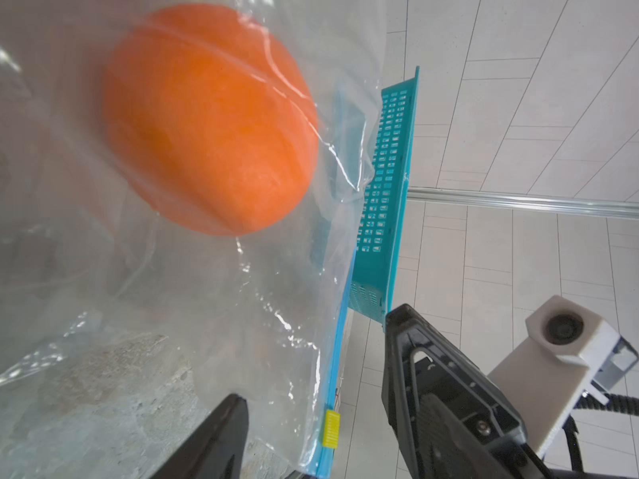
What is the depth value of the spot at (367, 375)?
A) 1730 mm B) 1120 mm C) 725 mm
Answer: C
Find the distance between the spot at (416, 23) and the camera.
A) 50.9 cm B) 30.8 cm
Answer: A
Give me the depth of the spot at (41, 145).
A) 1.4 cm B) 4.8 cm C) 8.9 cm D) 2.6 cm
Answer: C
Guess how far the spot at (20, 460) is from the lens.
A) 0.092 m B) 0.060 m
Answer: A
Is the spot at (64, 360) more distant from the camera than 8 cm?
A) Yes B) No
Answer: A
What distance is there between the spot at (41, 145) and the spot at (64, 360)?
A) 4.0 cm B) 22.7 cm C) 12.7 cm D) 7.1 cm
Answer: D
